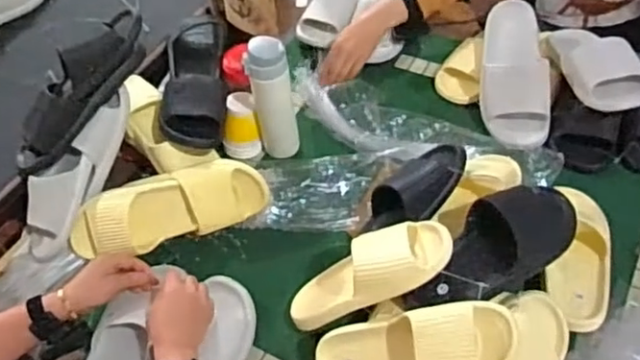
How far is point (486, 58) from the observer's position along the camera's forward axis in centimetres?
104.9

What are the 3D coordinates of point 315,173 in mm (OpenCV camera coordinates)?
(-8, -10, 1003)

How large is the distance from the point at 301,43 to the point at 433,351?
0.728m

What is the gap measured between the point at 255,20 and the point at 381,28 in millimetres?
215

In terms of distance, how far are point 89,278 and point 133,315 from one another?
0.250 ft

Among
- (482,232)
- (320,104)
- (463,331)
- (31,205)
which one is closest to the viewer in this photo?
(463,331)

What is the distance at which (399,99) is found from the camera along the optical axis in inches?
43.50

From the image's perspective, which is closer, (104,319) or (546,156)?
(104,319)

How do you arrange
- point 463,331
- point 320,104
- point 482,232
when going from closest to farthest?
point 463,331
point 482,232
point 320,104

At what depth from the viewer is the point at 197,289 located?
0.814 metres

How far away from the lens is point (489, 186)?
870 mm

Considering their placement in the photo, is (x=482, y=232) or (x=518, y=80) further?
(x=518, y=80)

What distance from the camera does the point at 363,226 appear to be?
37.04 inches

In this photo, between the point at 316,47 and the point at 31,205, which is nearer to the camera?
the point at 31,205

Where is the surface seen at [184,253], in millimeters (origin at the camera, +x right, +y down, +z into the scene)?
(-208, 114, 945)

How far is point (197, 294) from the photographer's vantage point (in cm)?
81.0

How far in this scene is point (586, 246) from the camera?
85.1 centimetres

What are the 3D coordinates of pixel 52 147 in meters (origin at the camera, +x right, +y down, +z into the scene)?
(-0.404, -0.049, 0.928)

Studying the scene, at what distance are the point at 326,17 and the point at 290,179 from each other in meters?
0.361

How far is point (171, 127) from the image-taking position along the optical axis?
0.946m

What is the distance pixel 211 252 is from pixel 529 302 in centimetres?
46.8

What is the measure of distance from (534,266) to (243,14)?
627 mm

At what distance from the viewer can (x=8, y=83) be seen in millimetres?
1064
